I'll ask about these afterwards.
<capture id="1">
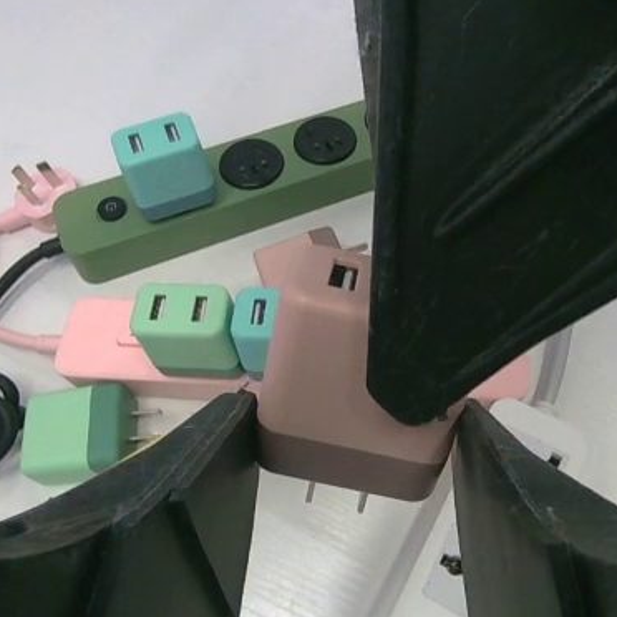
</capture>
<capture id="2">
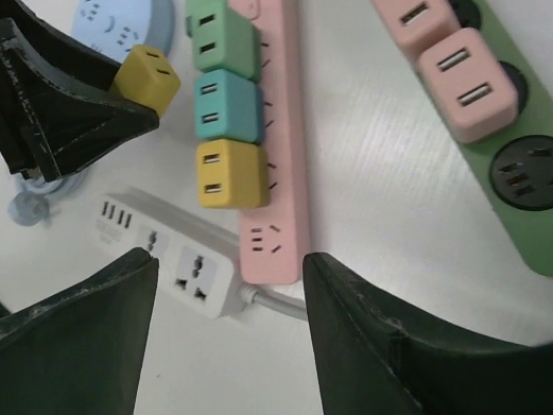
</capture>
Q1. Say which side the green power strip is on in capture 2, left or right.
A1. right

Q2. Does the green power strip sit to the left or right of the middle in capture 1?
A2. left

